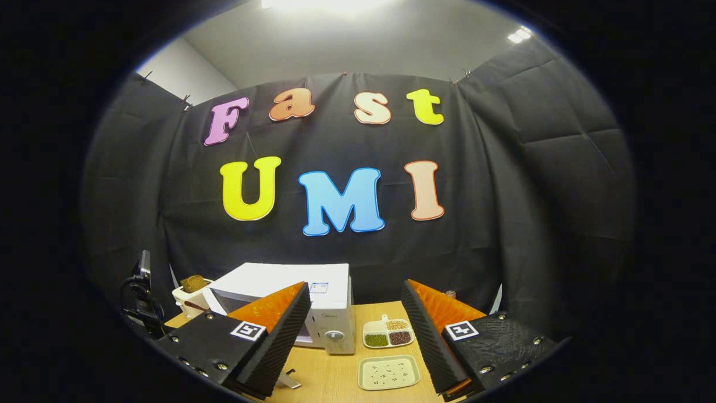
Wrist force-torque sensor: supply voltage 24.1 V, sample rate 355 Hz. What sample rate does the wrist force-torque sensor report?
355 Hz

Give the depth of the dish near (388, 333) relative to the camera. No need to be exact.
About 45 cm.

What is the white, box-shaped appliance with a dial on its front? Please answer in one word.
Microwave

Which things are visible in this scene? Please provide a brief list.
Microwave, divided dish, tray, table, gripper, curtain, letters

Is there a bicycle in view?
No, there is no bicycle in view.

